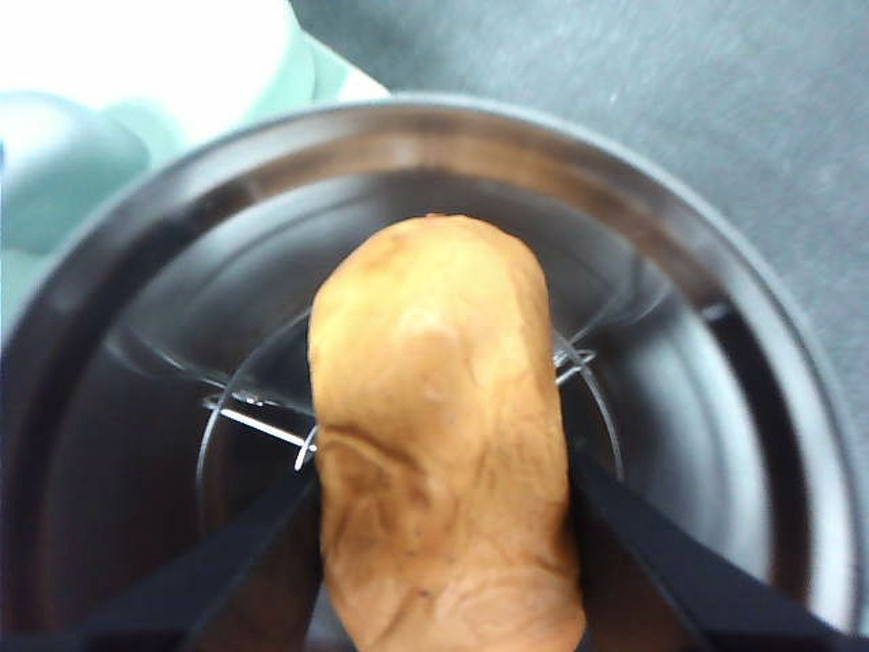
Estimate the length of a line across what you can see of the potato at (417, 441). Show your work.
True size ≈ 4.4 cm
Edges: (317, 453), (562, 426)
Size in pixels = √((562 − 317)² + (453 − 426)²) = 246 px
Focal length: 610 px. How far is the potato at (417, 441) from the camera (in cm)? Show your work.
Distance = focal length × true size / size in pixels = 610 × 4.4 / 246 = 10.9 cm
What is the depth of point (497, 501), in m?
0.103
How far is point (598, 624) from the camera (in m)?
0.098
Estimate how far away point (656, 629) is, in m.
0.077
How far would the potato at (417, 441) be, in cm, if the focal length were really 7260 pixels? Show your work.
Distance = focal length × true size / size in pixels = 7260 × 4.4 / 246 = 129.9 cm
